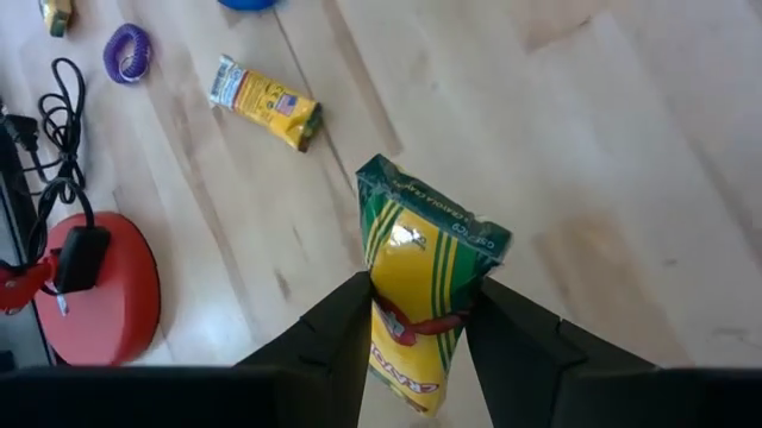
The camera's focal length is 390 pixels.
Q1. Against the yellow crayon packet seen at x=247, y=93, is the yellow-and-green crayon packet seen at x=435, y=250 positioned right or left in this shot?
A1. Right

Q2. The yellow crayon packet seen at x=247, y=93 narrower than 10 mm? (Y/N)
A2. N

Q3. With respect to the image's vertical axis, is the yellow crayon packet seen at x=247, y=93 displaced down or up from the yellow-and-green crayon packet seen at x=435, y=250?
A3. Up

Q4. Relative to the camera, is the yellow-and-green crayon packet seen at x=435, y=250 closer or farther than the yellow crayon packet seen at x=247, y=93?
A4. Closer

